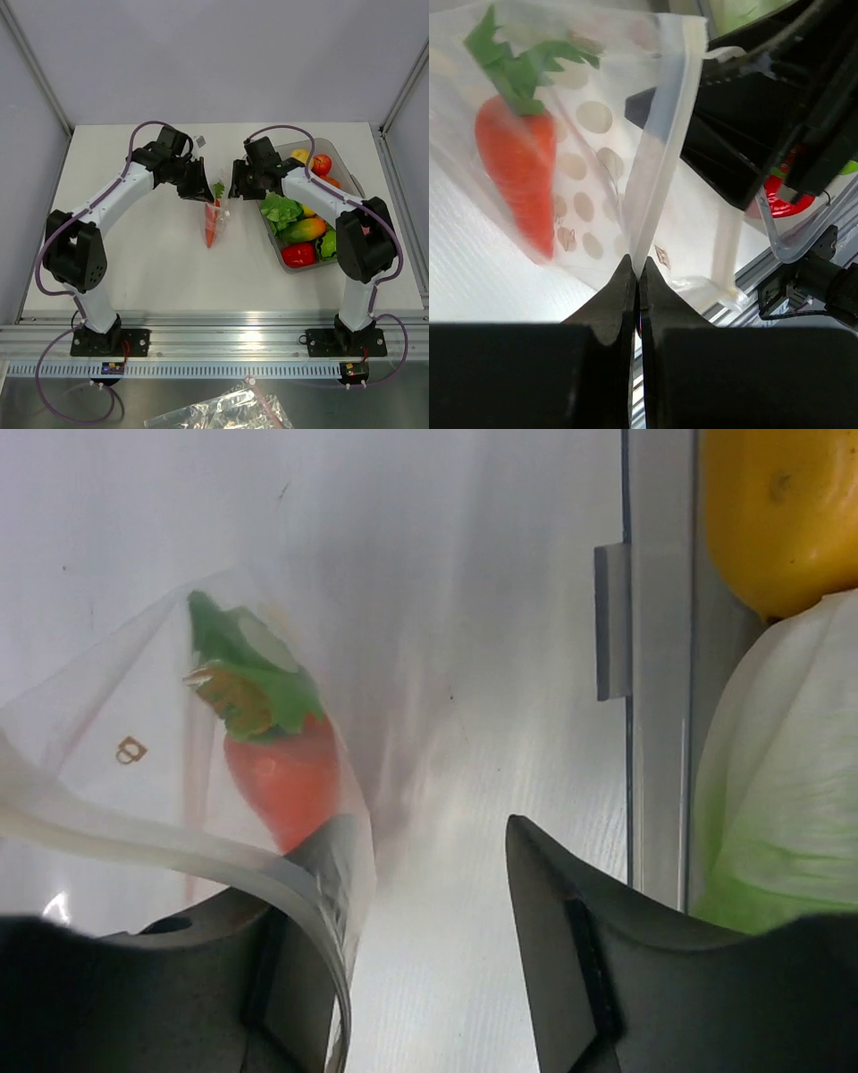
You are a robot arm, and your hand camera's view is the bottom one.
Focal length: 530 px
Input: How far ahead of the fingertips, in the direction they point, is the yellow fruit seen at column 791, row 509 in m? Tell me briefly.
Output: I'd say 0.04 metres.
Input: lateral offset of the yellow fruit seen at column 791, row 509 from the gripper fingers in m? Tell me briefly.
Output: About 0.09 metres right, I think.
